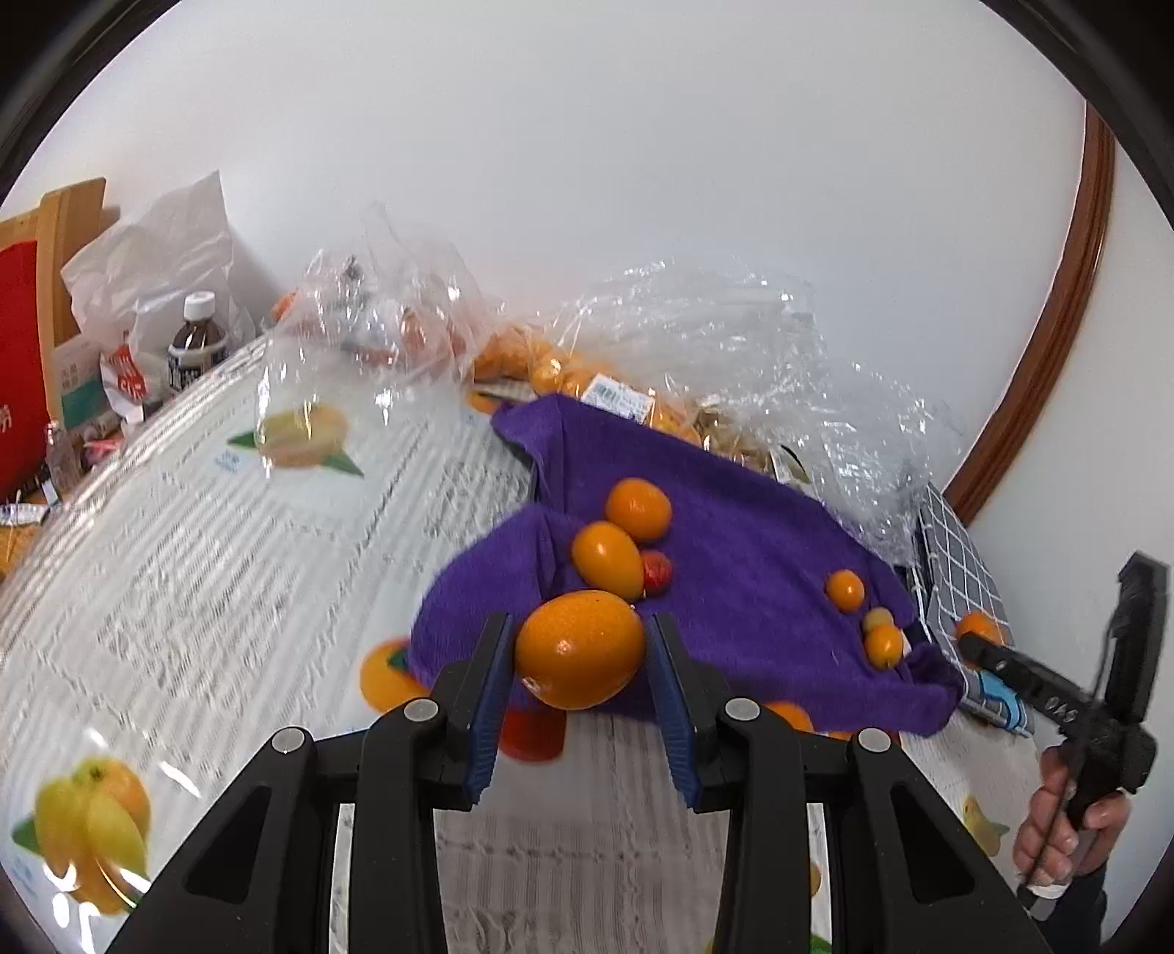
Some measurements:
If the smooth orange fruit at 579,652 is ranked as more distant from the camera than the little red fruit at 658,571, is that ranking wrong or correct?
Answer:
wrong
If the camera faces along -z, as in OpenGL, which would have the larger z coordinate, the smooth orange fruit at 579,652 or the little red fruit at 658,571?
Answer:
the smooth orange fruit
